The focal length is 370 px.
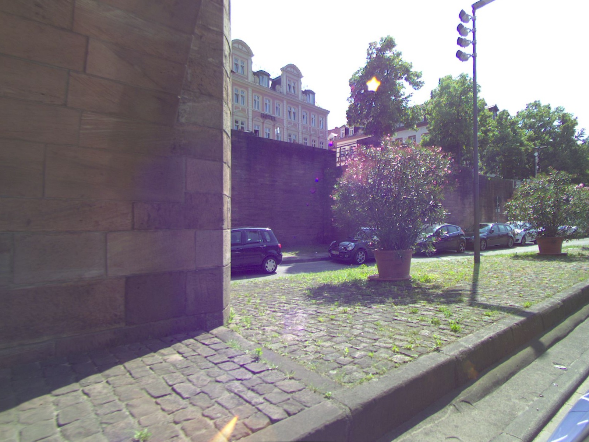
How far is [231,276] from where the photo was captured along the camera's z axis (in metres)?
11.6

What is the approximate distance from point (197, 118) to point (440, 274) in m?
6.13

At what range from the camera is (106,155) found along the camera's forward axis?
2.98 metres

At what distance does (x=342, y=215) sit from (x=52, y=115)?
5.54 metres

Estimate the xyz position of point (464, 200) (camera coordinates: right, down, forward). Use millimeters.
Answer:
(11303, -1275, 24107)

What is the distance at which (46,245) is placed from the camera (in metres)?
2.79

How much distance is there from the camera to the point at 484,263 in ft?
31.2

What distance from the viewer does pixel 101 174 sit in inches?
118

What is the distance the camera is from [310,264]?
1428cm

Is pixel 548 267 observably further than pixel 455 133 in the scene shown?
No

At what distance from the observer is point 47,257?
9.14ft

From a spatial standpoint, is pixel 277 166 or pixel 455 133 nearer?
pixel 277 166

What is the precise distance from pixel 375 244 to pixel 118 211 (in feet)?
17.3

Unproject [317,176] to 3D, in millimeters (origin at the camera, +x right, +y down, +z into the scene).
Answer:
(1354, -2464, 21172)

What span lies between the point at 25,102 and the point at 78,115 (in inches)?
12.7

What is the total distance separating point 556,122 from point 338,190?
46.2m

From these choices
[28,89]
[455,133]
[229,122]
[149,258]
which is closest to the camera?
[28,89]

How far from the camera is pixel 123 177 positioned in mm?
3104

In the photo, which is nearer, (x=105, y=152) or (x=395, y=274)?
(x=105, y=152)

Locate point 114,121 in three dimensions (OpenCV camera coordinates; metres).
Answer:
(-1.42, -0.75, 2.88)

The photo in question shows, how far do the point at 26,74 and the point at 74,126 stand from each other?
0.42 m

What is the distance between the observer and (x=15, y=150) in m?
2.60

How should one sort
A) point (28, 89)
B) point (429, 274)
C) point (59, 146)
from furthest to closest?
point (429, 274), point (59, 146), point (28, 89)
